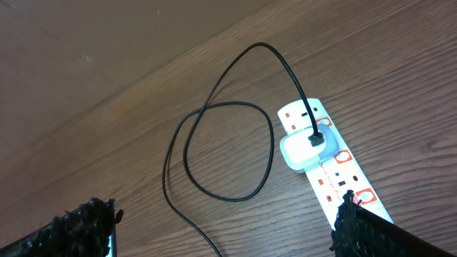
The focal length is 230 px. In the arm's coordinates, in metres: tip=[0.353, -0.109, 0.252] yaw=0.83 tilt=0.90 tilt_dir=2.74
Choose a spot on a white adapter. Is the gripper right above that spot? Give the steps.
White adapter: pixel (307, 145)
Where the gripper would land: (300, 221)
Error right in the image ≈ 0.024 m
Error up in the image ≈ 0.088 m
Image right, in the arm's axes = (cos(yaw), sin(yaw)) = (cos(0.83), sin(0.83)) = (0.675, 0.738)
Image up, in the arm's axes = (-sin(yaw), cos(yaw)) = (-0.738, 0.675)
Move = error right · image right + error up · image up = 0.024 · (0.675, 0.738) + 0.088 · (-0.738, 0.675) = (-0.049, 0.077) m
Goal = tip + move = (0.353, -0.109) + (-0.049, 0.077) = (0.304, -0.032) m
Length of the move = √((-0.049)² + 0.077²) = 0.091 m
Lined up (within 0.02 m)? 0.091 ≥ 0.02, so no
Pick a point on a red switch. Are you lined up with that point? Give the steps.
Red switch: pixel (365, 195)
Where the gripper would land: (300, 221)
Error right in the image ≈ 0.081 m
Error up in the image ≈ 0.028 m
Image right, in the arm's axes = (cos(yaw), sin(yaw)) = (cos(0.83), sin(0.83)) = (0.675, 0.738)
Image up, in the arm's axes = (-sin(yaw), cos(yaw)) = (-0.738, 0.675)
Move = error right · image right + error up · image up = 0.081 · (0.675, 0.738) + 0.028 · (-0.738, 0.675) = (0.034, 0.079) m
Goal = tip + move = (0.353, -0.109) + (0.034, 0.079) = (0.387, -0.030) m
Length of the move = √(0.034² + 0.079²) = 0.086 m
Lined up (within 0.02 m)? 0.086 ≥ 0.02, so no
